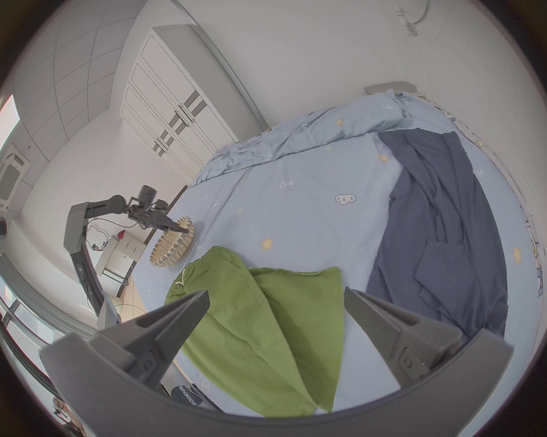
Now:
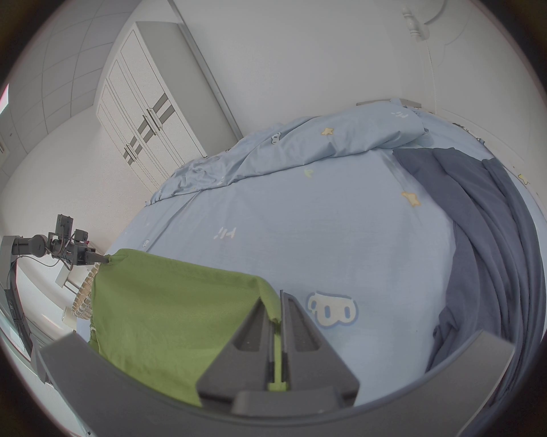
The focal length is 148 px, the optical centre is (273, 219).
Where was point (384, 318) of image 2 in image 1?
[366, 198]
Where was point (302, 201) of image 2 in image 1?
[328, 164]
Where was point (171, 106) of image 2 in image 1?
[203, 101]
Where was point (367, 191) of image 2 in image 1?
[361, 156]
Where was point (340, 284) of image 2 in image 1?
[348, 191]
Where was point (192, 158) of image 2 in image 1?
[225, 145]
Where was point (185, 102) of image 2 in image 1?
[215, 97]
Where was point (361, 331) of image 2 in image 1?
[357, 203]
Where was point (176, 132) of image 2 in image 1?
[209, 123]
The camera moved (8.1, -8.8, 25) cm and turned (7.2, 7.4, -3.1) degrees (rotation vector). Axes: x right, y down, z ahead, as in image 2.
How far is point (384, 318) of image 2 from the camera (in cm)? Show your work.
In image 1: (366, 198)
Lens distortion: too large to triangulate
Estimated depth ≈ 9.9 cm
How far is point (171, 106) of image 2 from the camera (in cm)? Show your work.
In image 1: (203, 101)
Lens distortion: too large to triangulate
Estimated depth ≈ 83.6 cm
